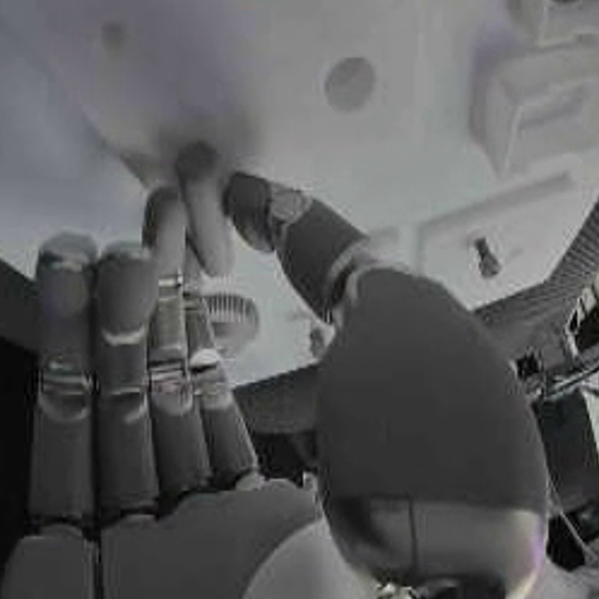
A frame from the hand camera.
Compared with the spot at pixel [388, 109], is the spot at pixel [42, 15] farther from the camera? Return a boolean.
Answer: false
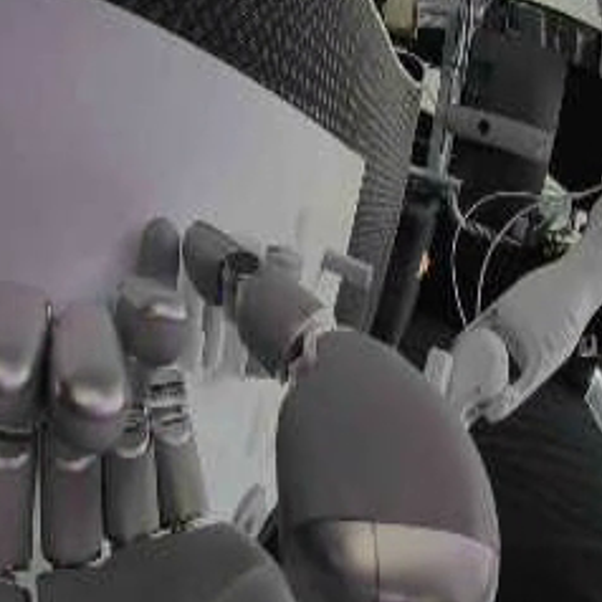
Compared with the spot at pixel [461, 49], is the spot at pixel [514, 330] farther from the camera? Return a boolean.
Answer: false
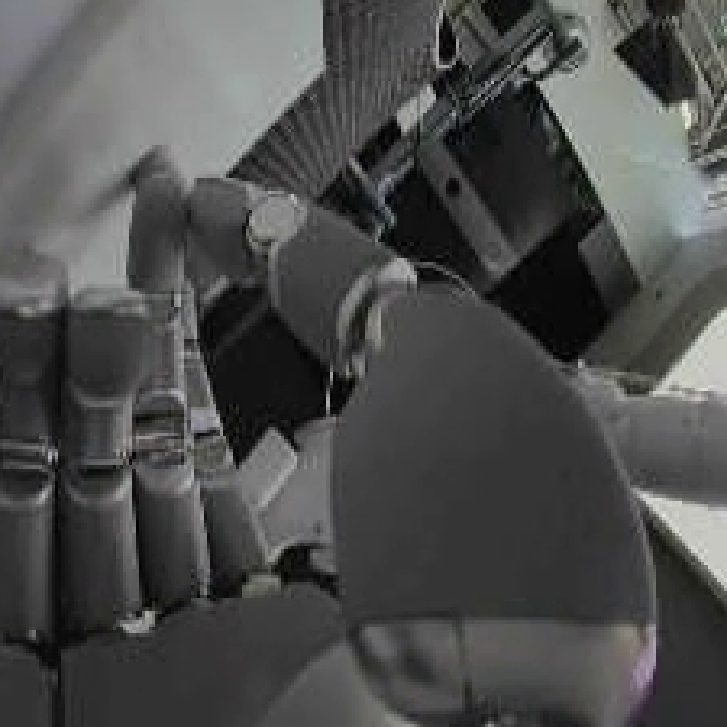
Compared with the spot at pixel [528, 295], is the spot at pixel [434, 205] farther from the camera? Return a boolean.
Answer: false
